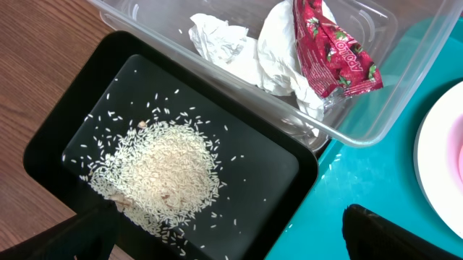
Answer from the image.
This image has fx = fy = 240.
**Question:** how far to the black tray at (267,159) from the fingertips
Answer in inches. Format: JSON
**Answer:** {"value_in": 6.9}

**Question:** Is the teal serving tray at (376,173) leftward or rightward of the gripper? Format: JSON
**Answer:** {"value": "right"}

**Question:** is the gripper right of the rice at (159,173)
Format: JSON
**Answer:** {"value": true}

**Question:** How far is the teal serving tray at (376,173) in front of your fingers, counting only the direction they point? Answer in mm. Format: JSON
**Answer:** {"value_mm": 138}

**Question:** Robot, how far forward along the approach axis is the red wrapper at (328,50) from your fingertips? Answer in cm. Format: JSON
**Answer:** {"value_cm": 15.1}

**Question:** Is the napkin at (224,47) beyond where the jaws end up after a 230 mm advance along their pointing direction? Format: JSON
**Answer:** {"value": false}

